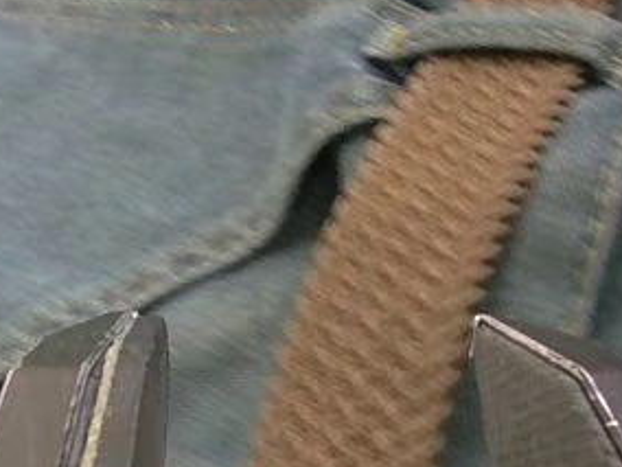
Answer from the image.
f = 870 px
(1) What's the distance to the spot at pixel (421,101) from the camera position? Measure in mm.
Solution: 174 millimetres
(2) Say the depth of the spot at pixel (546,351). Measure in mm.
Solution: 88 millimetres
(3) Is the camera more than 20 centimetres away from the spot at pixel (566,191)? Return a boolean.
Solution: False
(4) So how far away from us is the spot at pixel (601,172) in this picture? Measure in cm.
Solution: 15 centimetres
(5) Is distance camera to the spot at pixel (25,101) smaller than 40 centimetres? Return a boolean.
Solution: True
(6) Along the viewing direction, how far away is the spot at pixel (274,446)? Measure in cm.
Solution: 13 centimetres
